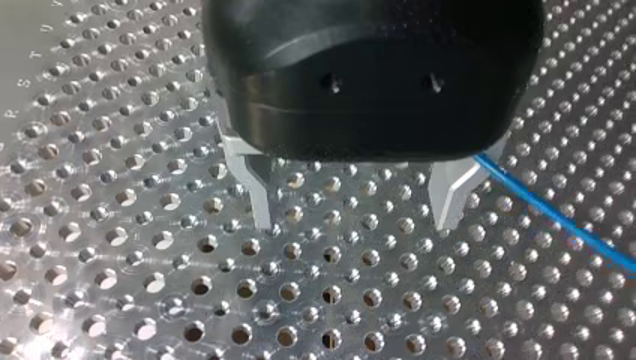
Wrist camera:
Compare pixel (621, 176) with pixel (20, 240): which one is closer to the camera? Answer in a sentence. -> In this photo, of pixel (621, 176) and pixel (20, 240), the one closer to the camera is pixel (20, 240).
Compare pixel (290, 302) with pixel (570, 258): which one is closer to the camera? Answer in a sentence. -> In this photo, of pixel (290, 302) and pixel (570, 258), the one closer to the camera is pixel (290, 302).
Compare pixel (528, 114) with pixel (192, 98): which one is closer to the camera? Answer in a sentence. -> In this photo, of pixel (528, 114) and pixel (192, 98), the one closer to the camera is pixel (192, 98).
How far would I have to move to get from pixel (290, 302) to pixel (528, 114) in a straight line, in cm? Roughly is fine. Answer in a sentence. -> The vector from pixel (290, 302) to pixel (528, 114) has a length of 20 centimetres.
Work out how far pixel (104, 179) is from the camera's viewpoint. (in cm) Roughly is fine. Answer in a sentence. -> Seen from the camera, pixel (104, 179) lies at a depth of 22 centimetres.
